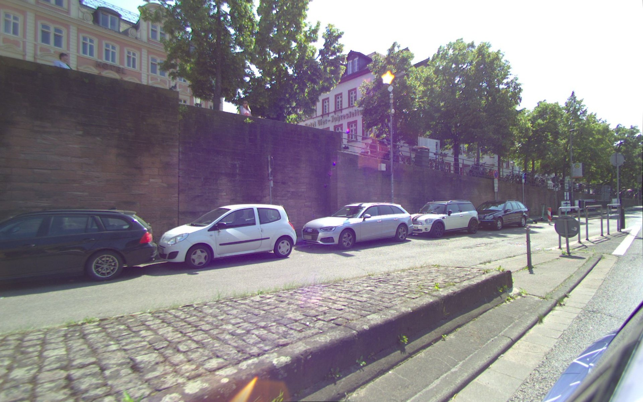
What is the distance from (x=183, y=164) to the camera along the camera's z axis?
35.8ft

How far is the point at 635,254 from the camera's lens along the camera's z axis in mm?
8874

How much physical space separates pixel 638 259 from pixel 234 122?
12353 millimetres

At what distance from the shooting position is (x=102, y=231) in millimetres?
6840

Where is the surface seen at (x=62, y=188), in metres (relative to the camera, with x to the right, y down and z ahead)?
(-6.88, -0.22, 8.99)

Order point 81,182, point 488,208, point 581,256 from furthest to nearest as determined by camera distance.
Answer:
point 488,208 → point 81,182 → point 581,256

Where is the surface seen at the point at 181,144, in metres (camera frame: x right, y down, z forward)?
(-4.46, -1.65, 10.90)

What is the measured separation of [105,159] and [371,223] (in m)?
8.44

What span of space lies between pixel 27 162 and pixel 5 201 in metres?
1.05

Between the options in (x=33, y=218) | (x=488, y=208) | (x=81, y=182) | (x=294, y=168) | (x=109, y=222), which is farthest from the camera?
(x=488, y=208)

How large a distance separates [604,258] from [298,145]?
1031cm

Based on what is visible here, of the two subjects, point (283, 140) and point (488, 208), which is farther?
point (488, 208)

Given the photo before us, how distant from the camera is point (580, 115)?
1232 inches

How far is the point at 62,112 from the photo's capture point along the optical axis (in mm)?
9048

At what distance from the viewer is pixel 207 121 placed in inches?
451

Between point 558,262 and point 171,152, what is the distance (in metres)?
11.1

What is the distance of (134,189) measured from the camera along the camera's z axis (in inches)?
395

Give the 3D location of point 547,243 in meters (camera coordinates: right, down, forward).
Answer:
(8.07, 1.54, 11.67)

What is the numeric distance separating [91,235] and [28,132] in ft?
13.8

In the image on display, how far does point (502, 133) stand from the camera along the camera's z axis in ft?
75.8

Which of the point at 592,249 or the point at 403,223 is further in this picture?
the point at 403,223

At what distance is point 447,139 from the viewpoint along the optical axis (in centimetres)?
2814
